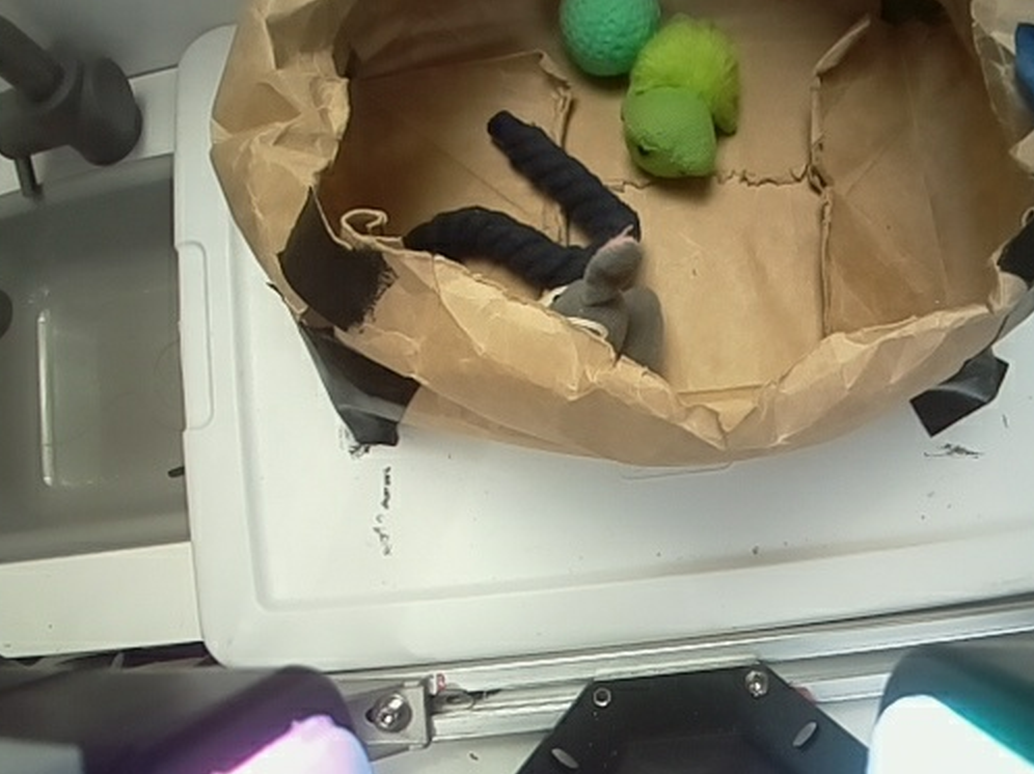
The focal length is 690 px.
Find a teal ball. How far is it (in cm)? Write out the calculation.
Location: (607, 7)
Endpoints: (561, 20), (659, 20)
Size in pixels = 659 - 561 = 98 px
Physical size ≈ 3.9 cm
Distance = focal length · physical size / size in pixels = 690 · 3.9 / 98 = 27.5 cm
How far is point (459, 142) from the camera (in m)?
0.287
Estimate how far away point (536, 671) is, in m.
0.279
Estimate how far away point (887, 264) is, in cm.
27.7
